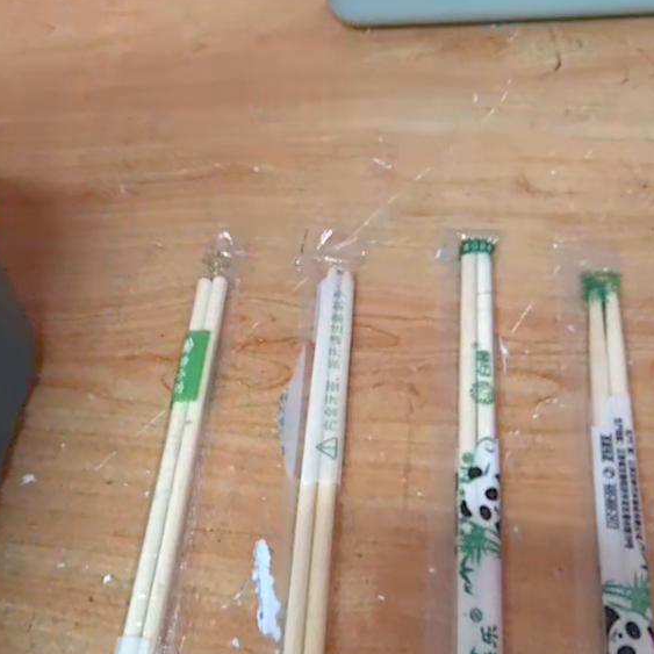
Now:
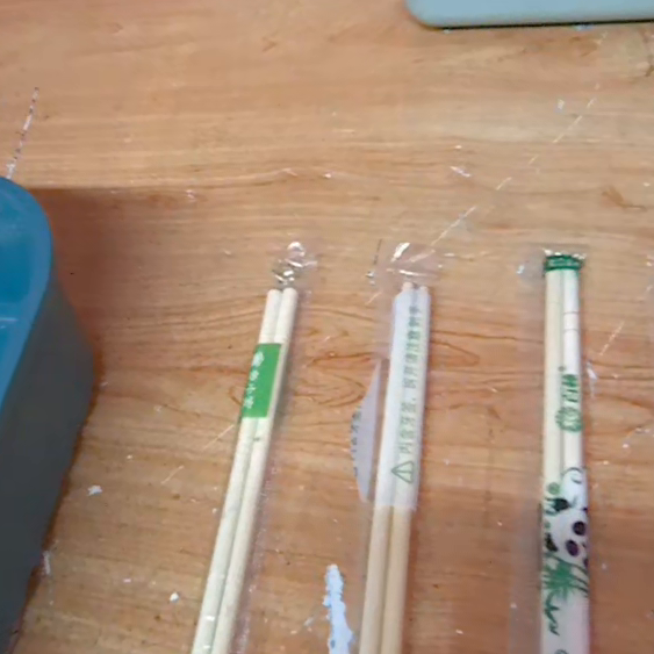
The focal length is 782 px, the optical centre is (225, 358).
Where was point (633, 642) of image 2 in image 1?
[542, 599]
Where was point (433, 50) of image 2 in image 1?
[356, 48]
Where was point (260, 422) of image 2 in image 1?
[191, 406]
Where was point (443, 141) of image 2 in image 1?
[365, 134]
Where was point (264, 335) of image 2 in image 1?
[194, 322]
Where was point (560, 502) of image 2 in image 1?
[474, 470]
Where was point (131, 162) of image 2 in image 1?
[65, 159]
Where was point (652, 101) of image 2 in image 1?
[559, 95]
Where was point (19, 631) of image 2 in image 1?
out of view
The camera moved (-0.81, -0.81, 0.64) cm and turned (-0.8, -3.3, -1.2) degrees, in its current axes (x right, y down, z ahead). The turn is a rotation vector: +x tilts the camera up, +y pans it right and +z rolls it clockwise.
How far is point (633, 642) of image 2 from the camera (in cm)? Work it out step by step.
In image 1: (542, 599)
Lens distortion: small, but non-square pixels can throw off triangulation
Depth ≈ 20.0 cm
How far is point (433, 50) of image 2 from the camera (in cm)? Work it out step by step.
In image 1: (356, 48)
Lens distortion: small, but non-square pixels can throw off triangulation
Depth ≈ 33.5 cm
